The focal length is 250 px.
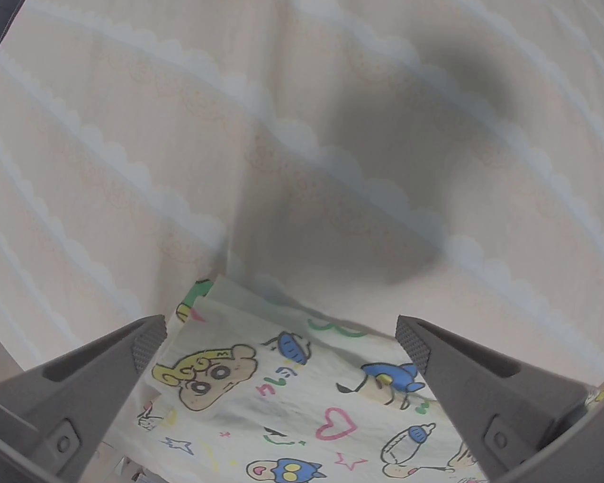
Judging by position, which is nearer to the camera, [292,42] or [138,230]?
[292,42]

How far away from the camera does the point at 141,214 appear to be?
0.131 metres

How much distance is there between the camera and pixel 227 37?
108mm

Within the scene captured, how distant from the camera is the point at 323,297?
0.443 ft

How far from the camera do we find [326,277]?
0.437ft

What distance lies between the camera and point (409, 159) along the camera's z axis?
12.0 centimetres

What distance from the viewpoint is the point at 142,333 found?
0.073 meters

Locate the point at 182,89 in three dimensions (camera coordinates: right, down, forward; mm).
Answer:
(-70, -88, 116)

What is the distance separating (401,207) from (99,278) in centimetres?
20.1

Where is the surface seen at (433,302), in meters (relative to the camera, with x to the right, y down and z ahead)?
(0.076, 0.037, 0.135)

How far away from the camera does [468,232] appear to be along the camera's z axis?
0.127 meters

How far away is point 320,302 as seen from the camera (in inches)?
5.34

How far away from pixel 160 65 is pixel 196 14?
1.64 inches

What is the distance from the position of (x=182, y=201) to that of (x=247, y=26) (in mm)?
112

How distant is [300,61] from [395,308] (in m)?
0.148

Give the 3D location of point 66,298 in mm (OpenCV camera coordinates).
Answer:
(-186, 54, 146)

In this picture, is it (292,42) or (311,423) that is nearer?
(292,42)

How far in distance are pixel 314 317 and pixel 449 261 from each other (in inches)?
3.23

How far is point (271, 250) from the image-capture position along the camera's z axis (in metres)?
0.131

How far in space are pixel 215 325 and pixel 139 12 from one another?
216 mm
